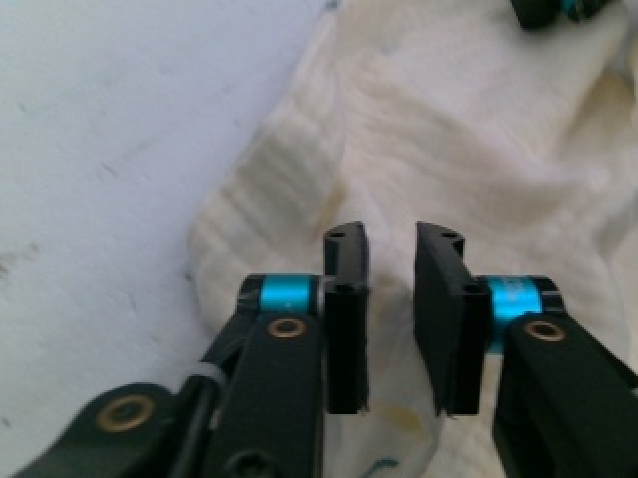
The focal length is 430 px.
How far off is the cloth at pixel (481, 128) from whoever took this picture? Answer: 175 mm
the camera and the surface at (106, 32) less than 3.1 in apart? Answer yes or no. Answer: no
